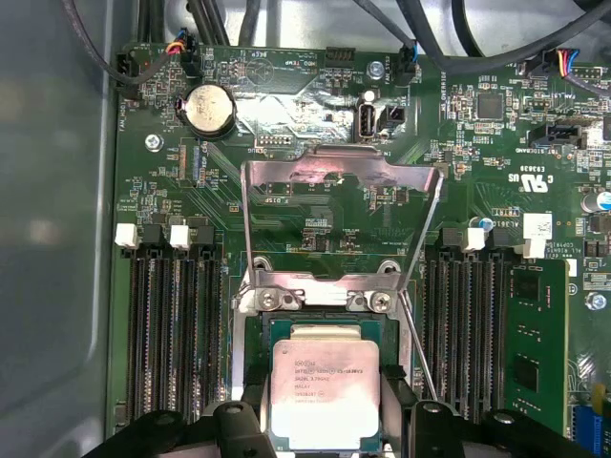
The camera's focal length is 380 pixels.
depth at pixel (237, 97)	16.3 centimetres
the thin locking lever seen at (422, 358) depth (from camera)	16.0 centimetres
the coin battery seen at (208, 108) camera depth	15.6 centimetres
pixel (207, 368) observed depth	15.7 centimetres
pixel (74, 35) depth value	13.1 centimetres
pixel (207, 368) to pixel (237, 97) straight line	11.5 centimetres
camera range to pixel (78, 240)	14.0 centimetres
